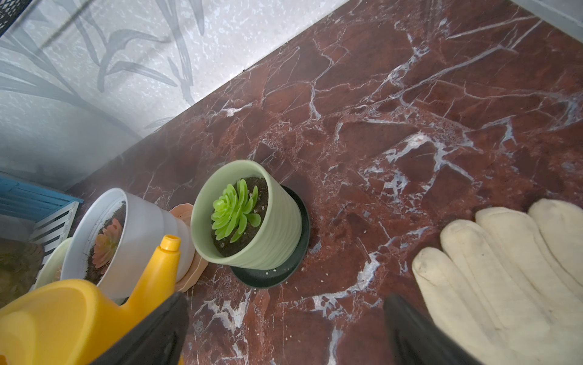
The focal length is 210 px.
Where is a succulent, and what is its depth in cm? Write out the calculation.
Pixel: (233, 207)
Opposite edges: (232, 185), (238, 239)
Span in pixels = √((238 - 232)² + (239 - 185)²) = 54 px
True span ≈ 5.5 cm
Distance = focal length × true span / span in pixels = 210 × 5.5 / 54 = 21.4 cm
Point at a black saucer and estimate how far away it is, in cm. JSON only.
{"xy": [260, 279], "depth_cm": 26.0}
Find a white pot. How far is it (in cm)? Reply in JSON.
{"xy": [150, 222], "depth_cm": 25.6}
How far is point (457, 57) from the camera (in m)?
0.266
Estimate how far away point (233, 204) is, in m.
0.216
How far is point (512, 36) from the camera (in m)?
0.247
